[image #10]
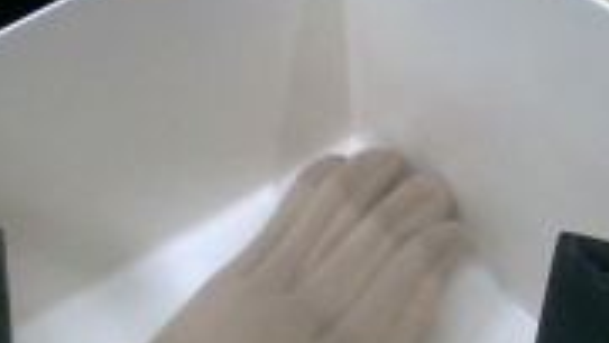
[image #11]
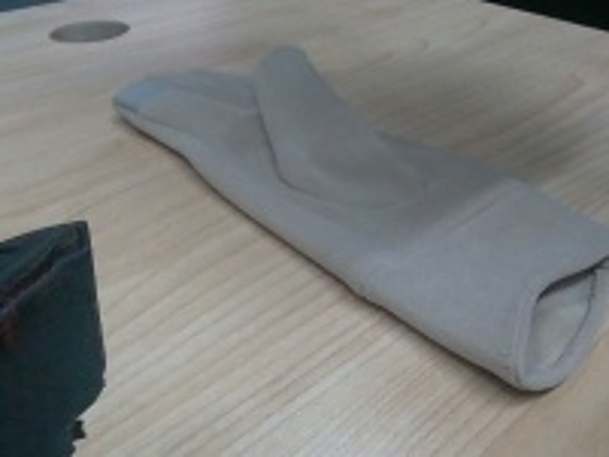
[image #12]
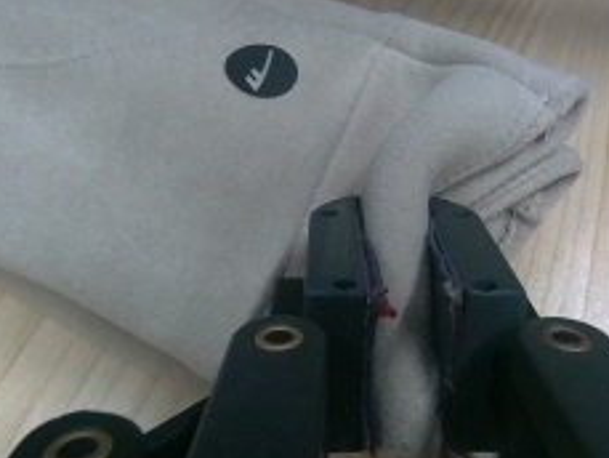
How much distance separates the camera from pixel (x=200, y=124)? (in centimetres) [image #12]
13.3
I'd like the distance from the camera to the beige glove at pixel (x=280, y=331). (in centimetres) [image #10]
26.3
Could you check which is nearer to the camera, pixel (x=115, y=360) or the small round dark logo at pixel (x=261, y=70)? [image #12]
pixel (x=115, y=360)
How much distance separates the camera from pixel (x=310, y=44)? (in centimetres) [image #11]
41.3
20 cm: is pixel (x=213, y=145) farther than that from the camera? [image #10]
yes
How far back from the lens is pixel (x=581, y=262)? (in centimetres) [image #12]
13.1
